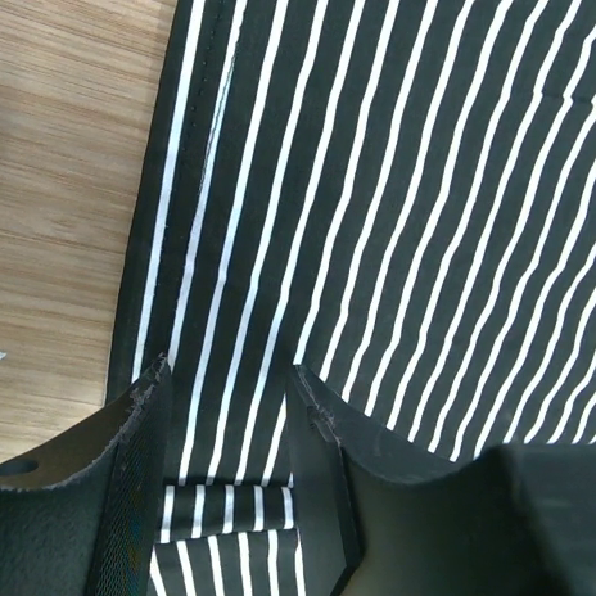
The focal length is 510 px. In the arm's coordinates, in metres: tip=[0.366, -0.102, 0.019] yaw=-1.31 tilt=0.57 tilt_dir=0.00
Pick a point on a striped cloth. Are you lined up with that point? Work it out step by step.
Striped cloth: at (393, 195)
Spot straight below the gripper: (228, 364)
Offset right in the image ≈ 0.049 m
Offset up in the image ≈ 0.050 m
Image right, in the arm's axes = (cos(yaw), sin(yaw)) = (cos(-1.31), sin(-1.31)) = (0.258, -0.966)
Image up, in the arm's axes = (-sin(yaw), cos(yaw)) = (0.966, 0.258)
Move = offset right · image right + offset up · image up = 0.049 · (0.258, -0.966) + 0.050 · (0.966, 0.258) = (0.061, -0.034) m
Goal = tip + move = (0.366, -0.102) + (0.061, -0.034) = (0.427, -0.136) m
Distance to move = √(0.061² + (-0.034)²) = 0.070 m
Lined up (within 0.02 m)? 0.070 ≥ 0.02, so no
